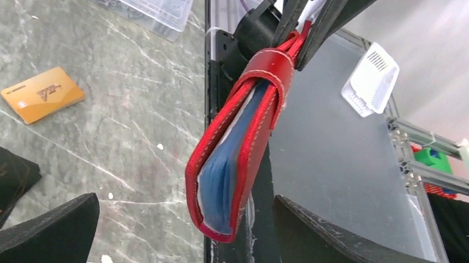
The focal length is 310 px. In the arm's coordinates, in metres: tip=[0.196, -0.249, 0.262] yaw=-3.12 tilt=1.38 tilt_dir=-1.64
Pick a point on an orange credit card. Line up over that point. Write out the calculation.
Orange credit card: pixel (47, 92)
Where the gripper would land: (184, 201)
Offset right in the image ~ -0.105 m
Offset up in the image ~ 0.214 m
Image right, in the arm's axes = (cos(yaw), sin(yaw)) = (cos(-3.12), sin(-3.12)) = (-1.000, -0.022)
Image up, in the arm's axes = (-sin(yaw), cos(yaw)) = (0.022, -1.000)
Move = offset right * image right + offset up * image up = -0.105 * (-1.000, -0.022) + 0.214 * (0.022, -1.000) = (0.110, -0.212) m
Target = tip + move = (0.196, -0.249) + (0.110, -0.212) = (0.306, -0.461) m
Distance to move = sqrt(0.110**2 + (-0.212)**2) = 0.239 m
Lined up already (within 0.02 m)? 0.239 >= 0.02, so no
